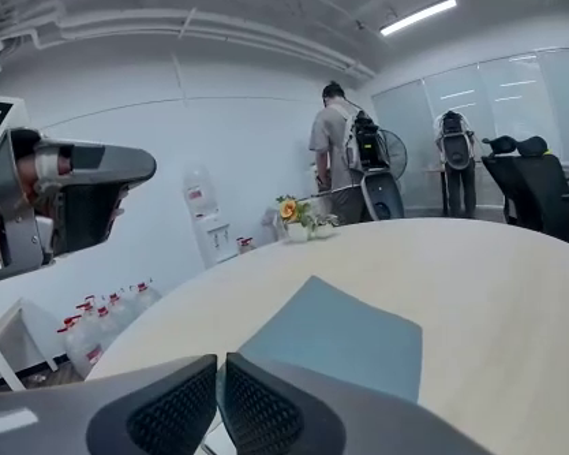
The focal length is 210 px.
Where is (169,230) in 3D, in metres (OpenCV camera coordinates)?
(-1.071, 0.006, 1.739)

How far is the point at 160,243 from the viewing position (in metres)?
1.67

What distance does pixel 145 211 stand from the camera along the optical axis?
1.59 m

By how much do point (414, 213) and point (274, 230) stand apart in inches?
110.95

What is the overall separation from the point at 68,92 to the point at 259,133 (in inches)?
82.78

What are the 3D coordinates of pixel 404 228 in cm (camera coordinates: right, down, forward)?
(36.3, -0.2, 61.6)

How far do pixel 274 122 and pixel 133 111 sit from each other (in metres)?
1.71

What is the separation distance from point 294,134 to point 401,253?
2725 millimetres

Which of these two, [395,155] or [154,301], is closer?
[154,301]

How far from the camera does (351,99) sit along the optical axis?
4.00m

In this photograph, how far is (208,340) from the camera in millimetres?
267

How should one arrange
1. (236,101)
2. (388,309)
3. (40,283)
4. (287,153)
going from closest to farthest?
(388,309), (40,283), (236,101), (287,153)

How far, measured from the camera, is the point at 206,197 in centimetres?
175.5

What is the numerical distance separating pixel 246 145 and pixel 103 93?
1.60m

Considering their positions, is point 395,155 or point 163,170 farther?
point 395,155

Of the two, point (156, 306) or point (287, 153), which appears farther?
point (287, 153)

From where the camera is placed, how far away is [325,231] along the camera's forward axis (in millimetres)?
672

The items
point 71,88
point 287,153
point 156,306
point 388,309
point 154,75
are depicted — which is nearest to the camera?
point 388,309

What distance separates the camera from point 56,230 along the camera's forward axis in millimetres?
116

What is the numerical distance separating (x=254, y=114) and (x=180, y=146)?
1067mm

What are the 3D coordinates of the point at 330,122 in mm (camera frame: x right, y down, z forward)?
(374, -792, 1549)

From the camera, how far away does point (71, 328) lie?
0.80 m

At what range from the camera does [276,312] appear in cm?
32.2
